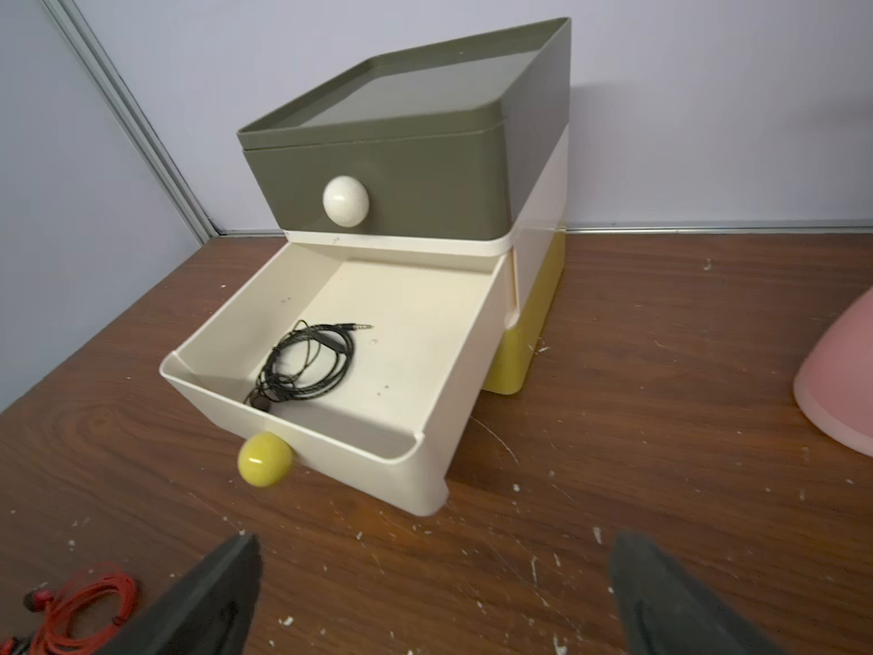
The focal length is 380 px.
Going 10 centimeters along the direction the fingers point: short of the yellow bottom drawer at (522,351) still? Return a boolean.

True

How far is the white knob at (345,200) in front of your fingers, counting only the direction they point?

186 millimeters.

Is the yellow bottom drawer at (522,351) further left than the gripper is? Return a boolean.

False

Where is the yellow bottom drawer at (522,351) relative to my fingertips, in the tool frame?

Right: 83 millimeters, down: 61 millimeters, forward: 219 millimeters.

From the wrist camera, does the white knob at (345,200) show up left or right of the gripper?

Left.

